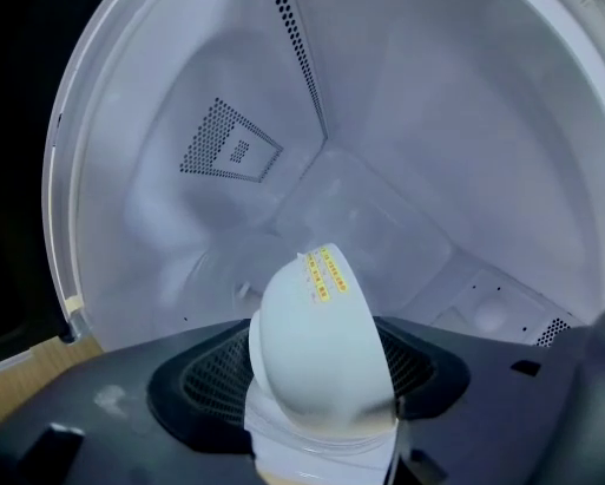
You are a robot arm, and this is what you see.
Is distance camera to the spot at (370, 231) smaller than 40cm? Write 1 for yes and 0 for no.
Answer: 1
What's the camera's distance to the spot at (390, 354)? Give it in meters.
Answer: about 0.07m
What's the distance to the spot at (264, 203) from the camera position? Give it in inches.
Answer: about 9in
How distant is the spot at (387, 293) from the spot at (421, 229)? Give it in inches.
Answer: about 5in
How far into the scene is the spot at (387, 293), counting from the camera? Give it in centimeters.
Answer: about 27cm
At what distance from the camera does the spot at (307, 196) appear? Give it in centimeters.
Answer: about 28cm
